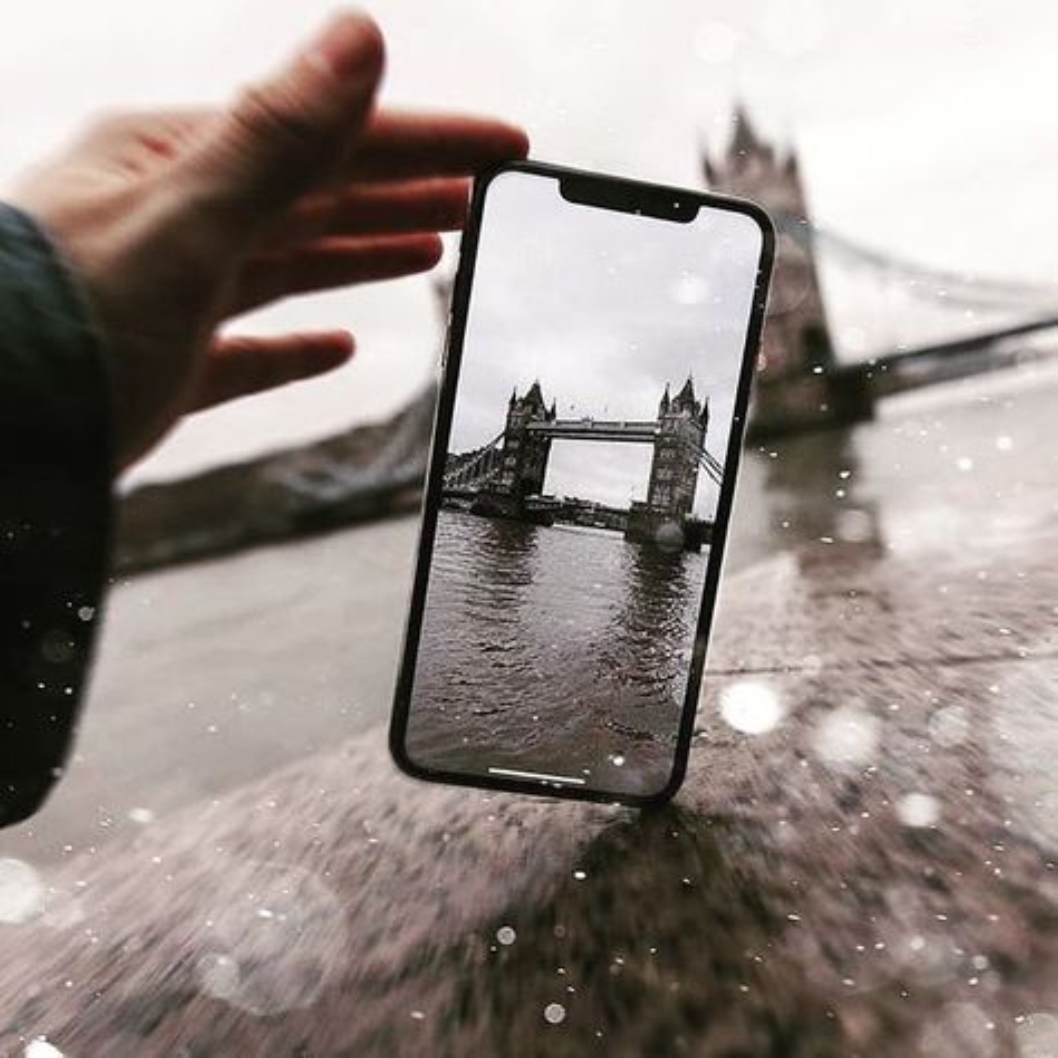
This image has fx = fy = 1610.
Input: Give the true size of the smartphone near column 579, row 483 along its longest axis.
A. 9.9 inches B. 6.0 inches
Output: B
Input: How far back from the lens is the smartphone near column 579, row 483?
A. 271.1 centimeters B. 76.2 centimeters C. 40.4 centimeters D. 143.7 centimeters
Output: C
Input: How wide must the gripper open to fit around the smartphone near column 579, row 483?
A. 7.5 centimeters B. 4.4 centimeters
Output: A
